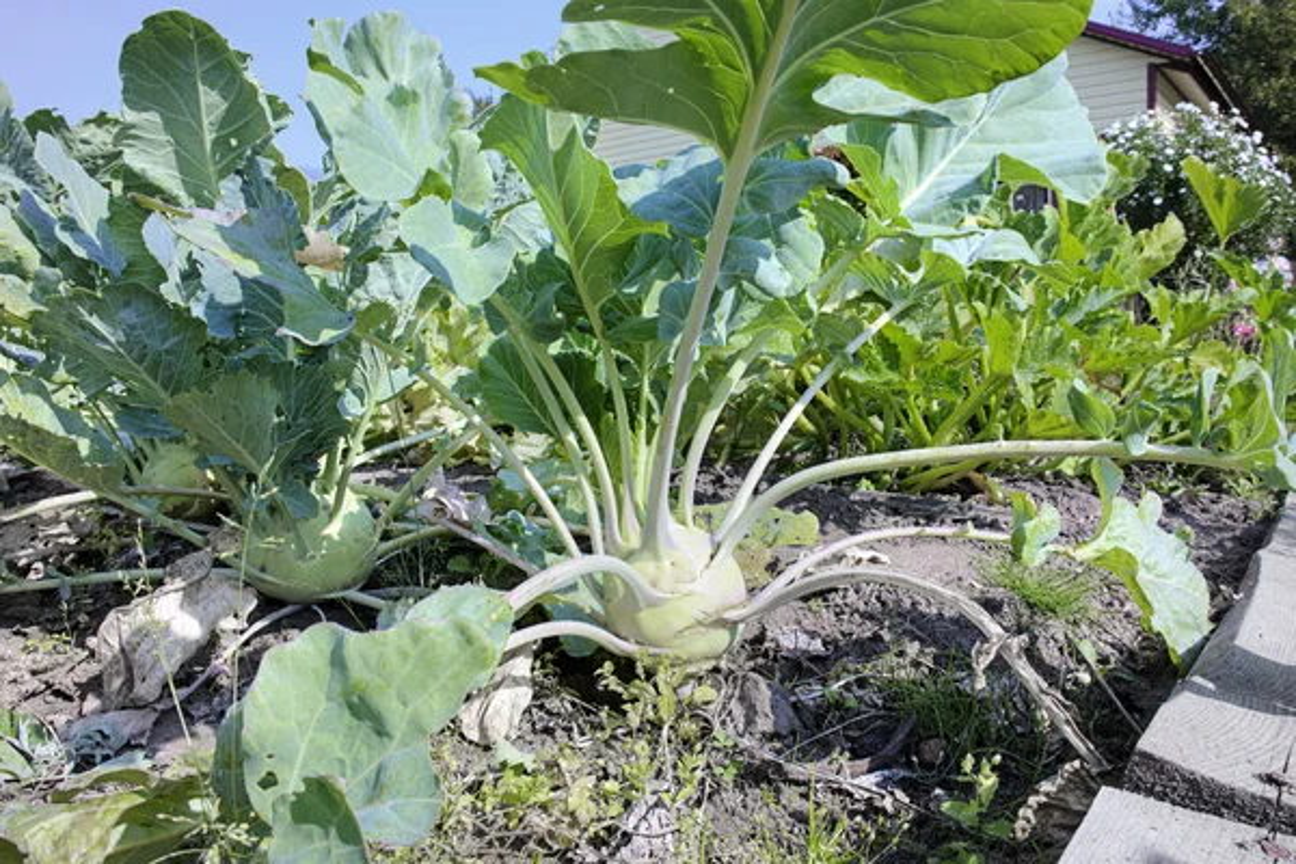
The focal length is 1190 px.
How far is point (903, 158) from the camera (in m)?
0.739
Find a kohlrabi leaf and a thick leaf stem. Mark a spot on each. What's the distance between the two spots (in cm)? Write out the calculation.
Kohlrabi leaf: at (990, 147), depth: about 74.8 cm
Thick leaf stem: at (953, 454), depth: about 70.0 cm
Gap in the image plane: about 19.6 cm
Depth gap = 74.8 - 70.0 = 4.8 cm
Distance = sqrt(gap in the image plane^2 + depth gap^2) = sqrt(19.6^2 + 4.8^2) = 20.2 cm
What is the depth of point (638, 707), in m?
0.631
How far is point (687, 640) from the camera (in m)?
0.661
